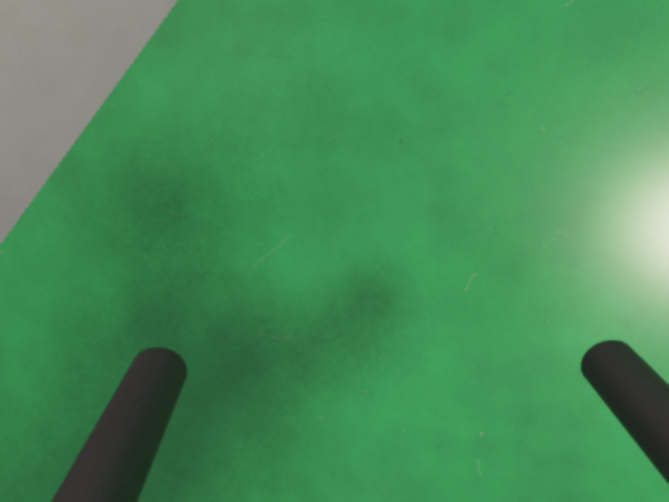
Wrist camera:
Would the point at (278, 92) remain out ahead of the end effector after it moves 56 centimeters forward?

No

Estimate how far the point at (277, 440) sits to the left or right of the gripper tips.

4.2 centimeters to the left

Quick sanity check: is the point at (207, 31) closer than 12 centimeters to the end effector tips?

No

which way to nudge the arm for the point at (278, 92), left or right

Left

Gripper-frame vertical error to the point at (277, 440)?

16.5 centimeters down

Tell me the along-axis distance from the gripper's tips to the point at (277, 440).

16.1 centimeters

